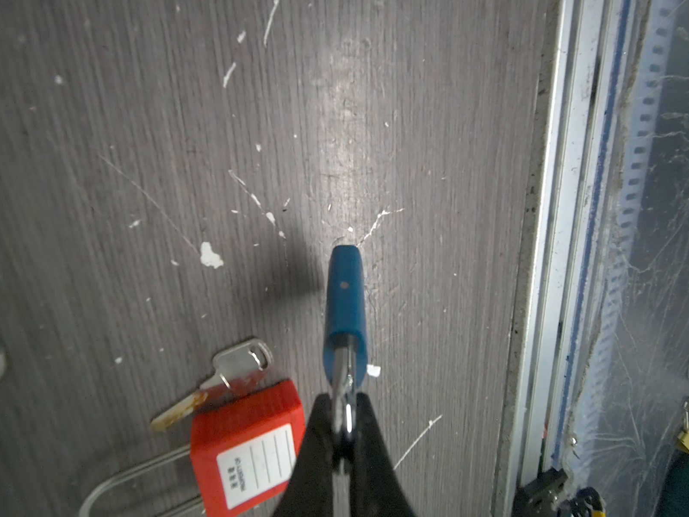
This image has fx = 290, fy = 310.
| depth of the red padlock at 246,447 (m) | 0.12 |
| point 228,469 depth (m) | 0.12 |
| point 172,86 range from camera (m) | 0.10 |
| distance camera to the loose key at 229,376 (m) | 0.13 |
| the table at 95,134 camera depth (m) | 0.09 |
